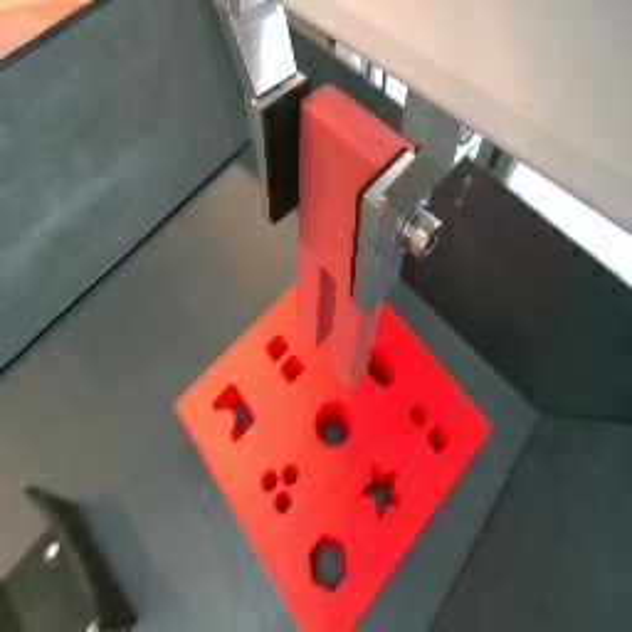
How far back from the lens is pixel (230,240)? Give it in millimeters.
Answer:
533 millimeters
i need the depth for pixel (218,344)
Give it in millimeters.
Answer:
477 millimeters
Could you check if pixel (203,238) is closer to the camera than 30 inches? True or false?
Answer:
True
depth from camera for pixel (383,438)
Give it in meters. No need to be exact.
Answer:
0.38 meters
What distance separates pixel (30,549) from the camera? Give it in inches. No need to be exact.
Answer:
15 inches
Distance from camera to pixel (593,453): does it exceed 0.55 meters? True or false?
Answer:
False
